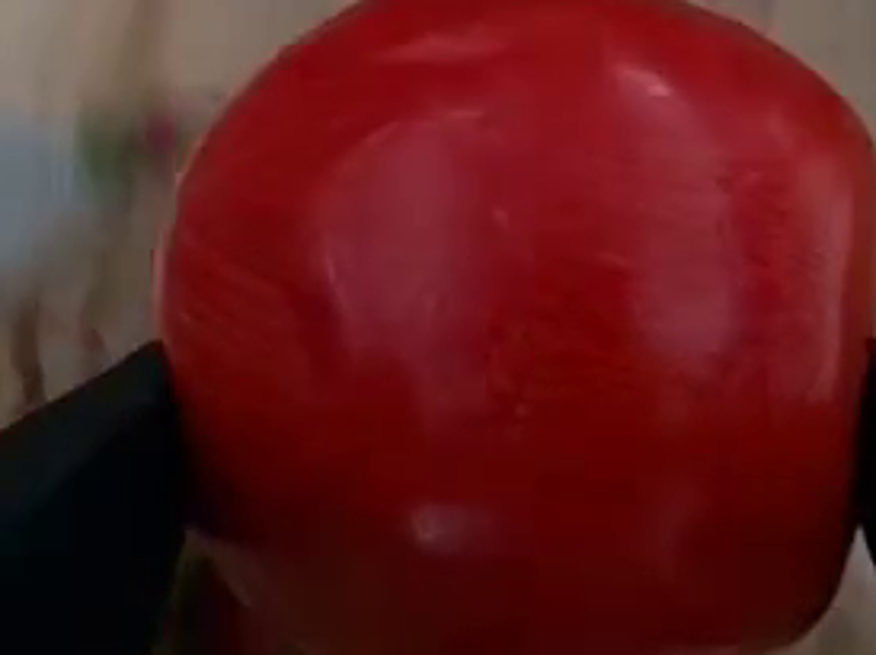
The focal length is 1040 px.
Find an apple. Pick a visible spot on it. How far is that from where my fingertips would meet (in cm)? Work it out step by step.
Where the fingertips would meet: pixel (535, 399), depth ~ 11.0 cm
Apple: pixel (222, 432), depth ~ 9.2 cm
Ahead = object depth - fingertip depth = 9.2 - 11.0 = -1.8 cm
Right of the fingertips ~ -2.9 cm
Down from the fingertips ~ 0.0 cm
Straight-line distance = sqrt(ahead**2 + right**2 + down**2) = sqrt((-1.8)**2 + (-2.9)**2 + 0.0**2) = 3.4 cm
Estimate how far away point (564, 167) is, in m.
0.083
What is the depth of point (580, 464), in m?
0.083
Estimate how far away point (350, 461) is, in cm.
8.6
